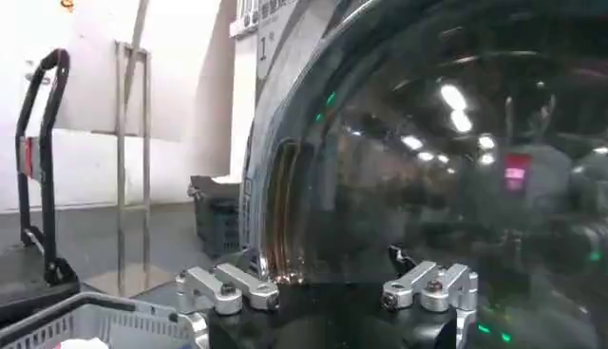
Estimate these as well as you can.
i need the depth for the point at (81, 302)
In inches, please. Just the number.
30.3
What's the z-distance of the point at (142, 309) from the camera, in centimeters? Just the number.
73.8
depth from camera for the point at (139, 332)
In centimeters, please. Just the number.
73.5
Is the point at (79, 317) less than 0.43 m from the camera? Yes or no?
no
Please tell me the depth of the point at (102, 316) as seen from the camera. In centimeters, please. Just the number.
75.5
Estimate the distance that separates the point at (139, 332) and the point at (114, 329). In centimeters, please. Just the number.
6.7
